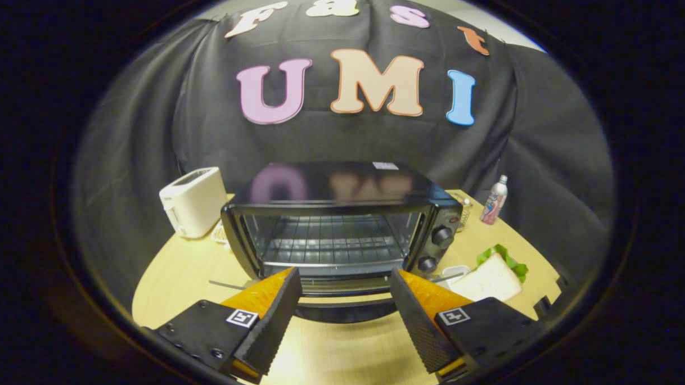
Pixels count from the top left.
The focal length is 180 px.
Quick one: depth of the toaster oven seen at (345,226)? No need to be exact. around 42 cm
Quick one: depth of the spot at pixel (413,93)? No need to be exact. around 58 cm
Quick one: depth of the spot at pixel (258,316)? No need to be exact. around 6 cm
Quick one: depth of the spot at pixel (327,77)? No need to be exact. around 54 cm
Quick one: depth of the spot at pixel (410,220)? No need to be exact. around 28 cm
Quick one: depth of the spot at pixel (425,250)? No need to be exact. around 26 cm
